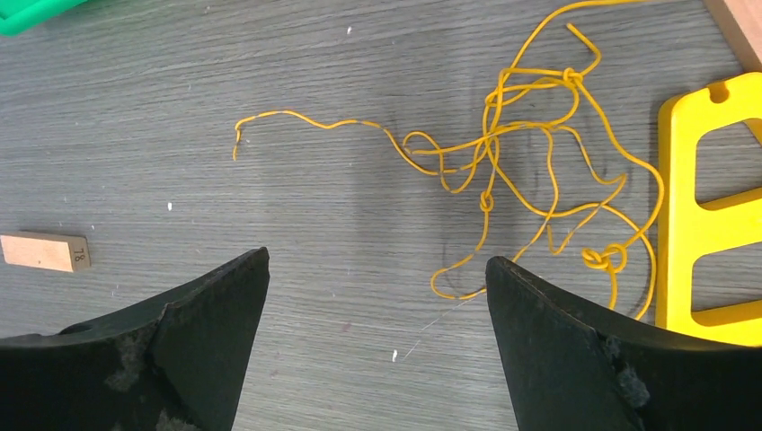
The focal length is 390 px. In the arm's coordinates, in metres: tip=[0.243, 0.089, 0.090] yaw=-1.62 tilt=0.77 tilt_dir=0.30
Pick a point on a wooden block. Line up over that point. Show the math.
Wooden block: pixel (38, 250)
Spot straight below the gripper: (420, 224)
Offset right in the picture ≈ -0.300 m
Offset up in the picture ≈ -0.037 m
Picture right, in the arm's axes = (cos(yaw), sin(yaw)) = (cos(-1.62), sin(-1.62)) = (-0.049, -0.999)
Picture up, in the arm's axes = (-sin(yaw), cos(yaw)) = (0.999, -0.049)
Move = offset right * picture right + offset up * picture up = -0.300 * (-0.049, -0.999) + (-0.037) * (0.999, -0.049) = (-0.022, 0.302) m
New position = tip + move = (0.243, 0.089) + (-0.022, 0.302) = (0.221, 0.391) m
Distance to move = sqrt((-0.022)^2 + 0.302^2) = 0.303 m
Lined up before moving (within 0.02 m)? 0.303 >= 0.02, so no
